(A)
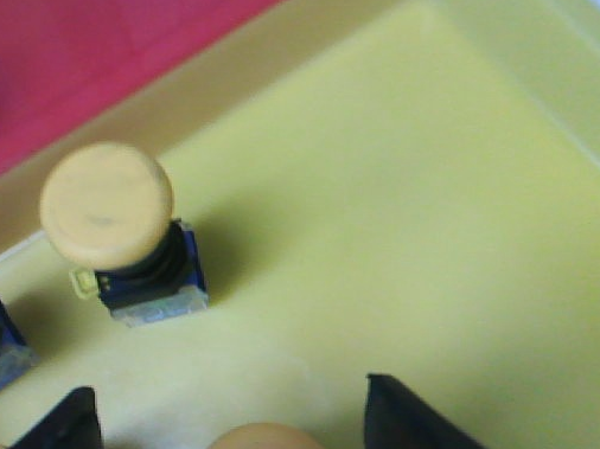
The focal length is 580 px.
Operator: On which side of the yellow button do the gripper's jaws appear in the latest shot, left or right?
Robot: Right
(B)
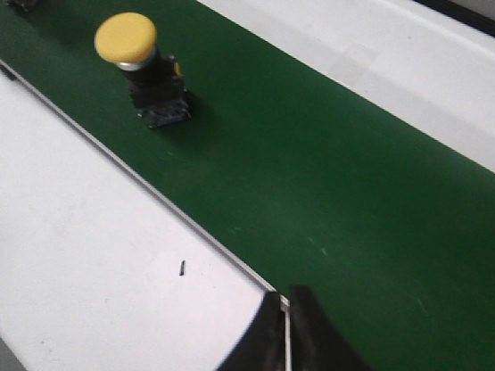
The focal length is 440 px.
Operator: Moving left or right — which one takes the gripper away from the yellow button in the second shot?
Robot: Right
